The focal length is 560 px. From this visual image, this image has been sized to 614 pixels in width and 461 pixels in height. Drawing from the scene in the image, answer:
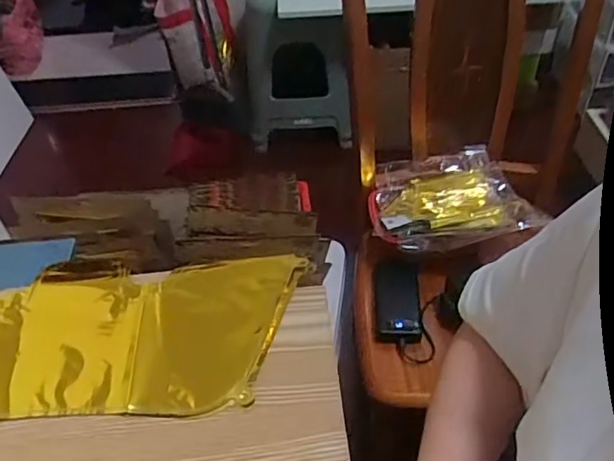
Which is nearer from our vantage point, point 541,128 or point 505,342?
point 505,342

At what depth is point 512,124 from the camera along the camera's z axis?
1161 millimetres

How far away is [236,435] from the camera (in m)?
0.463

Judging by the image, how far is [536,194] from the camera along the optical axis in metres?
1.176

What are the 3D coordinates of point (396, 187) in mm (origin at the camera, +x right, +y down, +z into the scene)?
(179, -85, 1122)

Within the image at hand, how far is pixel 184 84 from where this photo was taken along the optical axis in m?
2.607

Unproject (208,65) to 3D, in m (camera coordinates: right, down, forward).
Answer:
(-0.390, -0.648, 2.220)

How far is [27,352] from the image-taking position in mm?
531

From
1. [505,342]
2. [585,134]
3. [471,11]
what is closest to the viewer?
[505,342]

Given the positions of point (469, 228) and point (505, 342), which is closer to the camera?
point (505, 342)

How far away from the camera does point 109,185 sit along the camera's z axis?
2.718 metres

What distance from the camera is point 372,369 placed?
898mm

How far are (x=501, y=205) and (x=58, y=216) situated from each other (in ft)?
2.450

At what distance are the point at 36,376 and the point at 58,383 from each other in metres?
0.023

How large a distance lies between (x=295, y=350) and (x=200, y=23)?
175.7 centimetres

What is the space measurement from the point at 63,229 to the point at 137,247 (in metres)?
0.108

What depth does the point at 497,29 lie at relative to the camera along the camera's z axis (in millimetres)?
1119

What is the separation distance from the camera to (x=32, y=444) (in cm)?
46.9

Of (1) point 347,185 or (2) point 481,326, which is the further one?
(1) point 347,185

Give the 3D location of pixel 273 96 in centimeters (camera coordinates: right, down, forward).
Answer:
(-13.0, -51.9, 219.2)

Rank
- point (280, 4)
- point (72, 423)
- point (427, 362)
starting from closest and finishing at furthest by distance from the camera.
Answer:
point (72, 423) → point (427, 362) → point (280, 4)

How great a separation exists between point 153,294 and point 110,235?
27.8 cm

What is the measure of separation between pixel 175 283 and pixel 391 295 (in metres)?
0.481
